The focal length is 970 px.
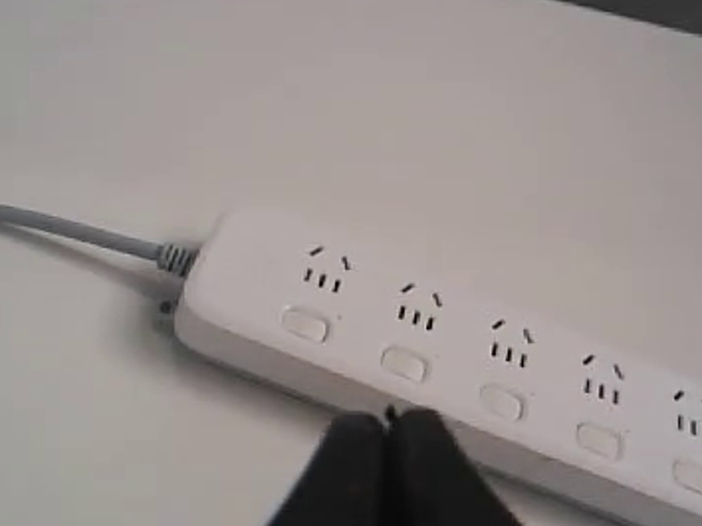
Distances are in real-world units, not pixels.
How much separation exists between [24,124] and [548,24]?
1.101ft

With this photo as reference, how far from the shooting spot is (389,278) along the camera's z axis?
40.1 cm

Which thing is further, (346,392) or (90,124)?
(90,124)

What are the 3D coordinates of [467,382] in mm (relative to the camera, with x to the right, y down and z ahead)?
(45, 46, 377)

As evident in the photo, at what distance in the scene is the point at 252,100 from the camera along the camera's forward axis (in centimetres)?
48.6

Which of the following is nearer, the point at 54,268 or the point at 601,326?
the point at 54,268

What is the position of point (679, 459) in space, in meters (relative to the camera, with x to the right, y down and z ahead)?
(0.129, 0.077, 0.383)

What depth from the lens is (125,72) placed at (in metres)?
0.47

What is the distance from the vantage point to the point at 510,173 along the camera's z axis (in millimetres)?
510

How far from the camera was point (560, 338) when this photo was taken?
40.7 cm

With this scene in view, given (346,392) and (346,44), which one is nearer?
(346,392)

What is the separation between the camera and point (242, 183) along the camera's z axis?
44.8 centimetres

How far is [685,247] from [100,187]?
0.986ft

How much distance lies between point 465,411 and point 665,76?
0.34 meters

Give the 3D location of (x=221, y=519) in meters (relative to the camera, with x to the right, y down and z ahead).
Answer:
(-0.045, 0.089, 0.343)

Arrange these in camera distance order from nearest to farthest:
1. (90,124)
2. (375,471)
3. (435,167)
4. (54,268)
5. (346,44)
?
(375,471) → (54,268) → (90,124) → (435,167) → (346,44)

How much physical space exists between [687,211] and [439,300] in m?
0.21

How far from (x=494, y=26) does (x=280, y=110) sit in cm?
17.7

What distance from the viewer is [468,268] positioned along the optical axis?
1.500ft

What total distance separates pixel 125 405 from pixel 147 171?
12.0 centimetres

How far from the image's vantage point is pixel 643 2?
0.77 m

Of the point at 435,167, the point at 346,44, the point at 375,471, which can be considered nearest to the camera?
the point at 375,471

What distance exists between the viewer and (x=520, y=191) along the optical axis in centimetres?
50.3
